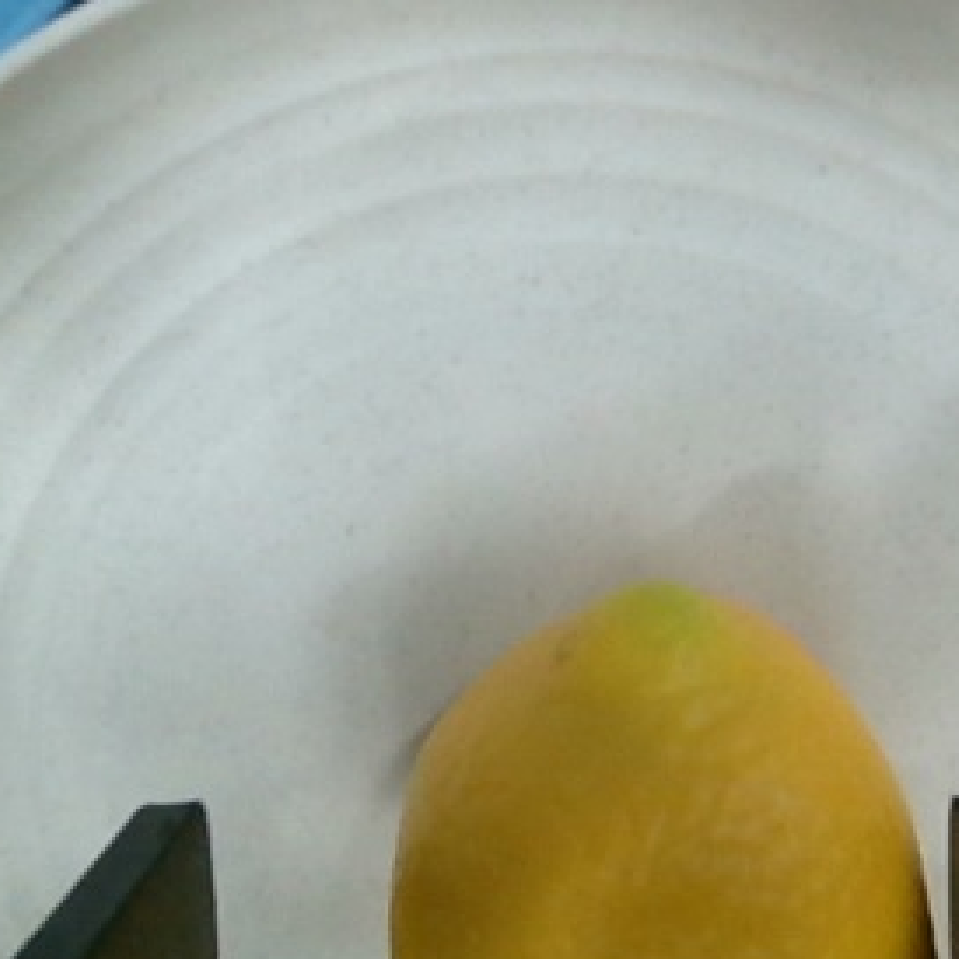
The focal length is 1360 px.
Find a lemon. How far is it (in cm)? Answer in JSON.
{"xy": [656, 901], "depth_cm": 13.0}
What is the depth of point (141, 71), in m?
0.143
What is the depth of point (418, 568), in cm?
17.4
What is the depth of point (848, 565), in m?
0.172
